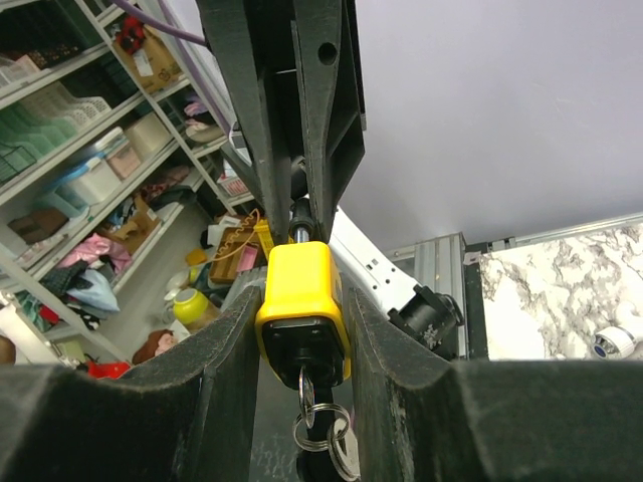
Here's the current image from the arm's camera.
The key at (306, 384) and the point at (263, 151) are 100 mm apart.
The front-to-back separation from the key at (306, 384) back to the point at (593, 49) is 403 mm.
The depth of the point at (420, 61) is 591 mm.
Looking through the camera, the point at (263, 151) is about 173 mm away.
